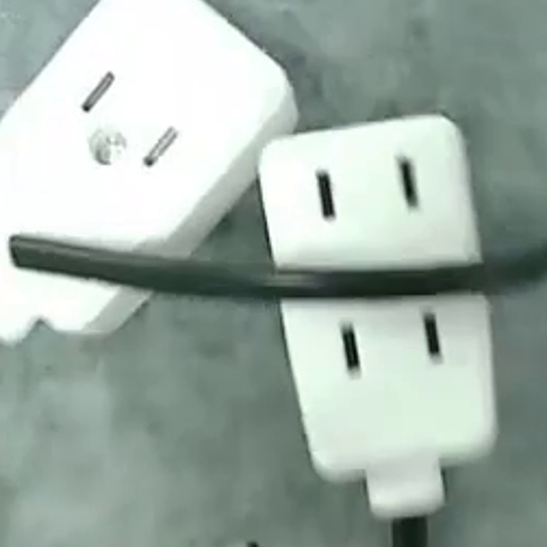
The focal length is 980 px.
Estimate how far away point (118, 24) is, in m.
0.14
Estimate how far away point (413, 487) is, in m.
0.15
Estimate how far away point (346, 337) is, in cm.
14.1
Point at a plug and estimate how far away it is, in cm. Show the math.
Position in the image: (129, 148)
Edges: (15, 100), (191, 248)
Apparent size = √((191 − 15)² + (248 − 100)²) = 230 px
Physical size ≈ 3.2 cm
Depth = focal length × physical size ÷ apparent size = 980 × 3.2 ÷ 230 = 13.6 cm
